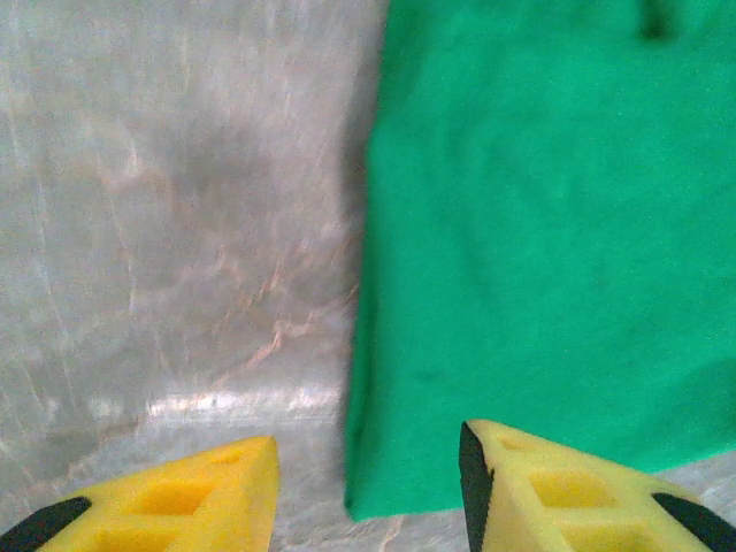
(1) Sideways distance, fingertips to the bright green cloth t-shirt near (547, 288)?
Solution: 66 millimetres to the right
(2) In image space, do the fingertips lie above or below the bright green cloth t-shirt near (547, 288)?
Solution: below
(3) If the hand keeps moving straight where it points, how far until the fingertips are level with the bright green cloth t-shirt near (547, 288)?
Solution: 80 millimetres
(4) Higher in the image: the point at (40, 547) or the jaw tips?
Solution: the jaw tips
